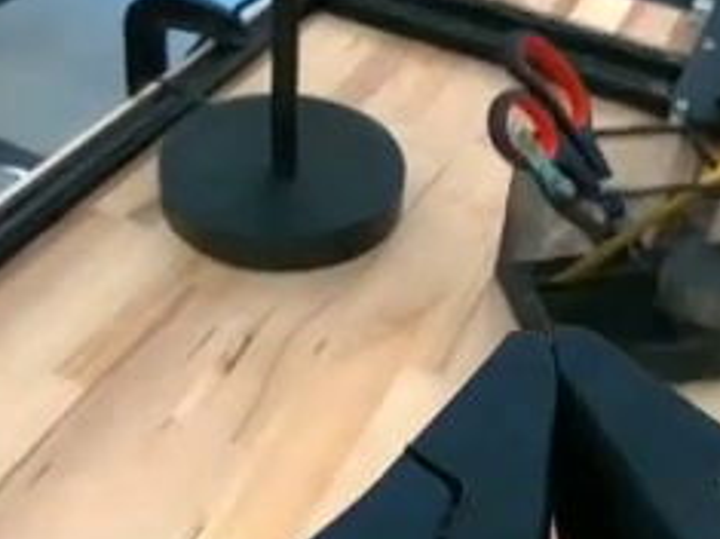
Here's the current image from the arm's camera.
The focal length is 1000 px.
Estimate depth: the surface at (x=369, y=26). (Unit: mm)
About 816 mm
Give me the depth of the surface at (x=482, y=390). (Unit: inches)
About 3.5 in
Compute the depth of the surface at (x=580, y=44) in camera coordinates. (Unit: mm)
About 798 mm
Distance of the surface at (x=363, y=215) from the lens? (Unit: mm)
About 592 mm
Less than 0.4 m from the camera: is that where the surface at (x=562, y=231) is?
No
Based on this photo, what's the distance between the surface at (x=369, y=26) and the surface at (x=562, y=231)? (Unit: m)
About 0.344 m
